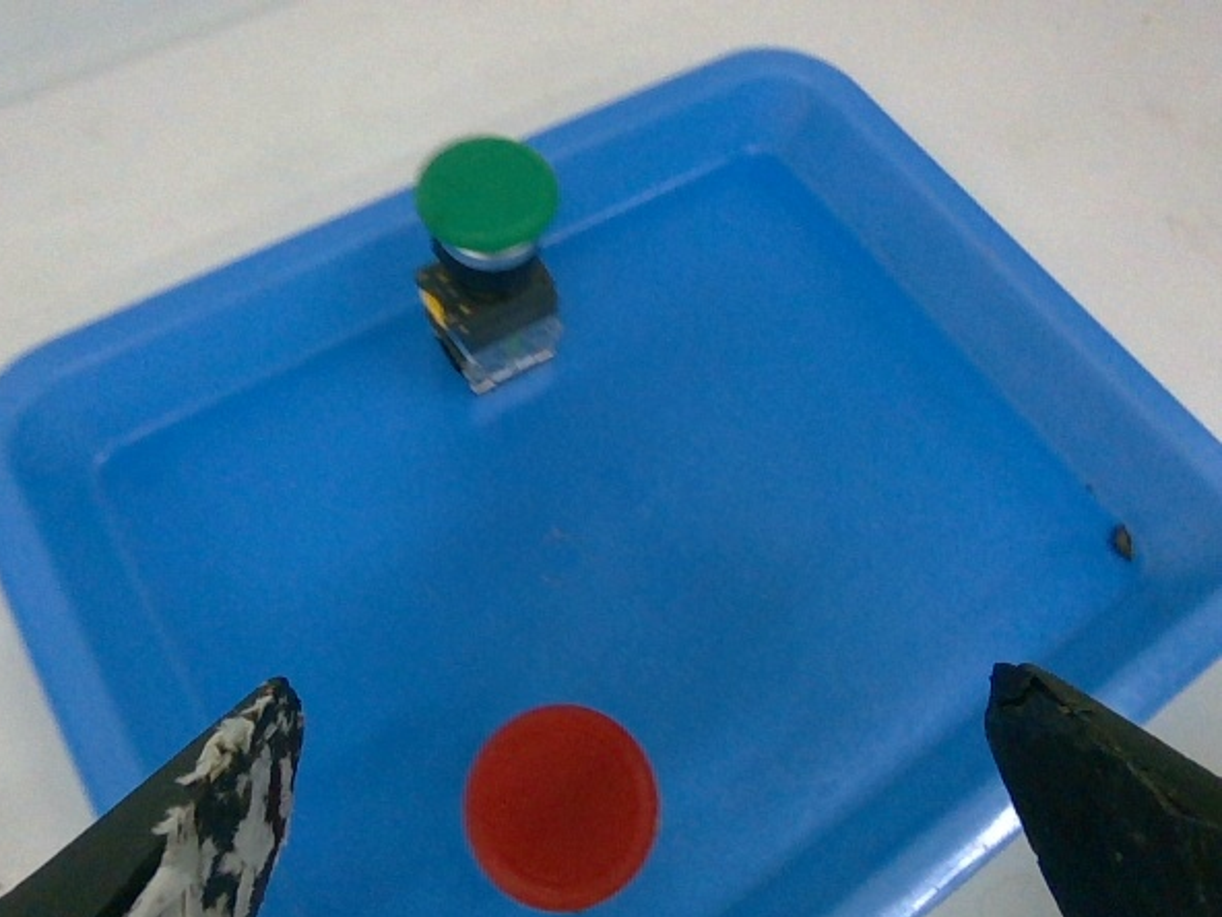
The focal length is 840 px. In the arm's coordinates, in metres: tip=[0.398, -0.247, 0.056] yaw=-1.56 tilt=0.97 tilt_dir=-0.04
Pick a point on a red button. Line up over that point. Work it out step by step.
Red button: at (562, 808)
Spot straight below the gripper: (602, 784)
Gap right in the image: about -0.008 m
Gap up in the image: about -0.004 m
Image right, in the arm's axes = (cos(yaw), sin(yaw)) = (cos(-1.56), sin(-1.56)) = (0.011, -1.000)
Image up, in the arm's axes = (-sin(yaw), cos(yaw)) = (1.000, 0.011)
Move = gap right * image right + gap up * image up = -0.008 * (0.011, -1.000) + (-0.004) * (1.000, 0.011) = (-0.004, 0.008) m
Target = tip + move = (0.398, -0.247) + (-0.004, 0.008) = (0.394, -0.239) m
Distance to move = sqrt((-0.004)^2 + 0.008^2) = 0.009 m
Lined up before moving (within 0.02 m)? 0.009 < 0.02, so yes
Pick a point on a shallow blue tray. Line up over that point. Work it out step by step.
Shallow blue tray: at (46, 622)
Spot straight below the gripper: (602, 784)
Gap right in the image: about -0.137 m
Gap up in the image: about 0.046 m
Image right, in the arm's axes = (cos(yaw), sin(yaw)) = (cos(-1.56), sin(-1.56)) = (0.011, -1.000)
Image up, in the arm's axes = (-sin(yaw), cos(yaw)) = (1.000, 0.011)
Move = gap right * image right + gap up * image up = -0.137 * (0.011, -1.000) + 0.046 * (1.000, 0.011) = (0.044, 0.138) m
Target = tip + move = (0.398, -0.247) + (0.044, 0.138) = (0.442, -0.109) m
Distance to move = sqrt(0.044^2 + 0.138^2) = 0.145 m
Lined up before moving (within 0.02 m)? 0.145 >= 0.02, so no
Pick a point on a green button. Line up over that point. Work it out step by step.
Green button: at (490, 201)
Spot straight below the gripper: (602, 784)
Gap right in the image: about -0.025 m
Gap up in the image: about 0.144 m
Image right, in the arm's axes = (cos(yaw), sin(yaw)) = (cos(-1.56), sin(-1.56)) = (0.011, -1.000)
Image up, in the arm's axes = (-sin(yaw), cos(yaw)) = (1.000, 0.011)
Move = gap right * image right + gap up * image up = -0.025 * (0.011, -1.000) + 0.144 * (1.000, 0.011) = (0.144, 0.027) m
Target = tip + move = (0.398, -0.247) + (0.144, 0.027) = (0.542, -0.220) m
Distance to move = sqrt(0.144^2 + 0.027^2) = 0.147 m
Lined up before moving (within 0.02 m)? 0.147 >= 0.02, so no
